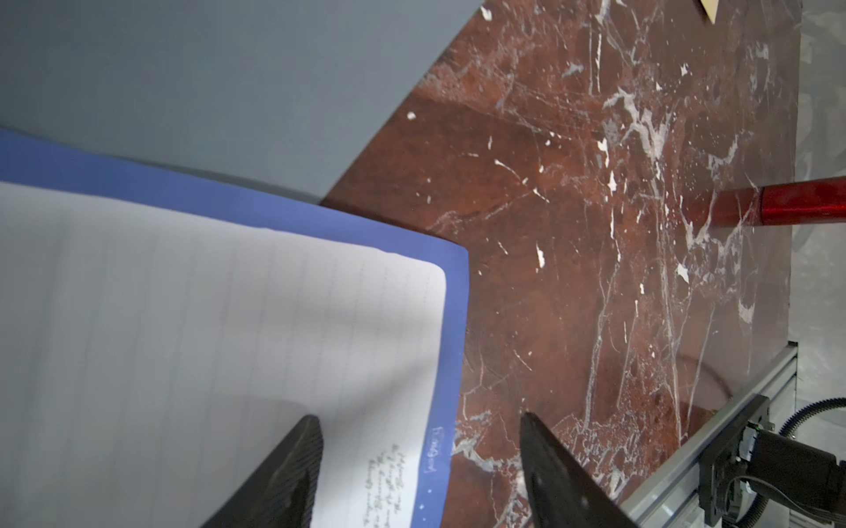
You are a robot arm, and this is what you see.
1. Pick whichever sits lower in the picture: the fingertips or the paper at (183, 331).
the fingertips
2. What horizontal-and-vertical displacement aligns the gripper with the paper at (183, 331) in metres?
0.065 m to the left, then 0.035 m up
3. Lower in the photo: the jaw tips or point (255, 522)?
point (255, 522)
